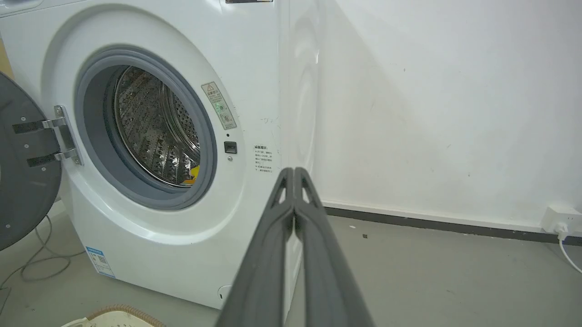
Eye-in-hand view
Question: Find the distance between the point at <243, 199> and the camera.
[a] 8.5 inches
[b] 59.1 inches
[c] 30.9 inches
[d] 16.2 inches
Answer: [d] 16.2 inches

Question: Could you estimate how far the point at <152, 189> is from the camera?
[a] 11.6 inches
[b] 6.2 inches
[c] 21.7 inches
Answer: [c] 21.7 inches

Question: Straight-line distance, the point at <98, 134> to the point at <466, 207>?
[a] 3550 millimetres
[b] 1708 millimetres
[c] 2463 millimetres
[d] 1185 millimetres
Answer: [d] 1185 millimetres

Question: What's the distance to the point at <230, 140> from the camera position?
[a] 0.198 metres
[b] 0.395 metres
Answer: [b] 0.395 metres

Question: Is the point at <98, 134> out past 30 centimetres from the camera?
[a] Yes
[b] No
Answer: [a] Yes

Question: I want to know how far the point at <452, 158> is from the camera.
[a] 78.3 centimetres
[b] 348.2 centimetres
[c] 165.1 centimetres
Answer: [a] 78.3 centimetres

